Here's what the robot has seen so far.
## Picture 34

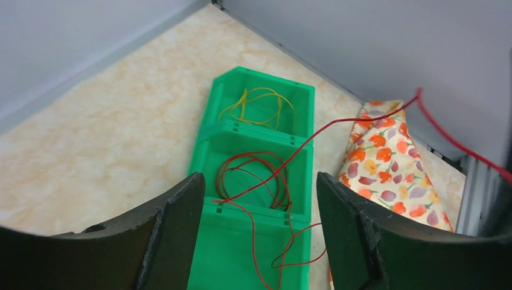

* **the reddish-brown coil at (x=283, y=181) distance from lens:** 42.4 cm.
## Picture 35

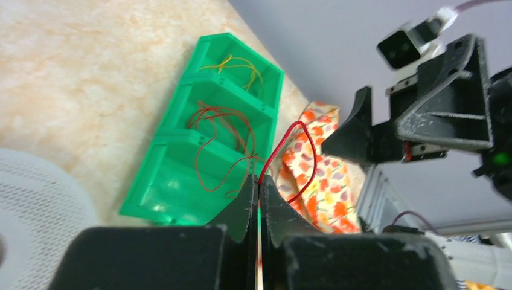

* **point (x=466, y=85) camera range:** 22.2 cm.
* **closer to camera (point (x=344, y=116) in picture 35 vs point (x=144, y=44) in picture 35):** Point (x=144, y=44) in picture 35.
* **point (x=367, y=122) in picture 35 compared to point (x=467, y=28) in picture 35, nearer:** Point (x=367, y=122) in picture 35.
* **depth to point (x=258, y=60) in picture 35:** 53.1 cm.
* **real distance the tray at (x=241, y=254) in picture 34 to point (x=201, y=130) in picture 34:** 19.9 cm.
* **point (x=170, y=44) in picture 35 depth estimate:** 50.3 cm.
